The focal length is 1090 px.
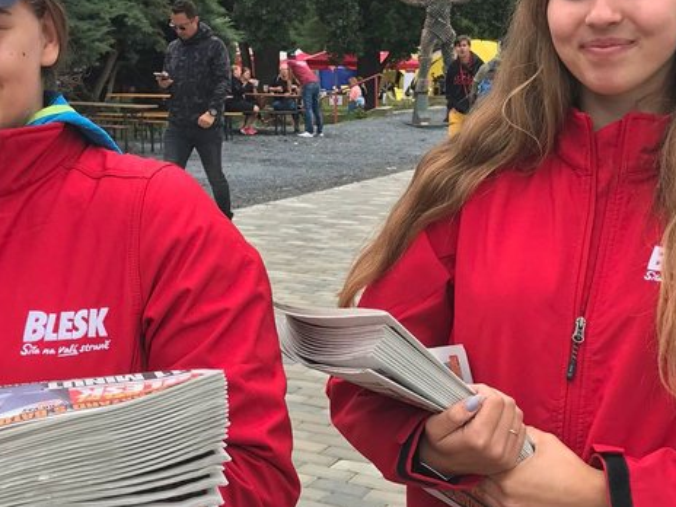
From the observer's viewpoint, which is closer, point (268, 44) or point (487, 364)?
point (487, 364)

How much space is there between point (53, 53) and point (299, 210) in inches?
449

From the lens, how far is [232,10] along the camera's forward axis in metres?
28.2

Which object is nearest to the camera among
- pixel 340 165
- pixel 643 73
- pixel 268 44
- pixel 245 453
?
pixel 245 453

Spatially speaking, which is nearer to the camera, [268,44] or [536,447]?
[536,447]

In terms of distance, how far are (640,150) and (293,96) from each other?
23.8 meters

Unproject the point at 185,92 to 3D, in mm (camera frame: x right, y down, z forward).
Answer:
(-1453, -1536, 10327)

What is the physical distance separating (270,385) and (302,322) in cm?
10

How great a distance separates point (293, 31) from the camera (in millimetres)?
29117

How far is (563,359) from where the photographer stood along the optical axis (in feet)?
5.06

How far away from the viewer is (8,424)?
3.60 ft

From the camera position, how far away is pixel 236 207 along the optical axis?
13.1 m

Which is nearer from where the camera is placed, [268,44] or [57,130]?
[57,130]

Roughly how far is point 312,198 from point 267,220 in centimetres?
205

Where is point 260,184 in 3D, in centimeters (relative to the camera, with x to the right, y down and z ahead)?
(-111, -99, 1552)

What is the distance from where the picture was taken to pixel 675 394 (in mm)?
1476

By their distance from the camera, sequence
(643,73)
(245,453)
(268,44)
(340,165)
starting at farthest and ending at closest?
(268,44)
(340,165)
(643,73)
(245,453)

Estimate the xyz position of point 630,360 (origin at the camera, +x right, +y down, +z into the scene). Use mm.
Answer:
(396, 145, 1500)

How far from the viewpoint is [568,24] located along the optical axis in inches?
63.0

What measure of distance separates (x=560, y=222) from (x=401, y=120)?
1109 inches

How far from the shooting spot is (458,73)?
16.6 m

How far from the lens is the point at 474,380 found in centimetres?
162

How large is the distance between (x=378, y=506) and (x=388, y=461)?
320 centimetres
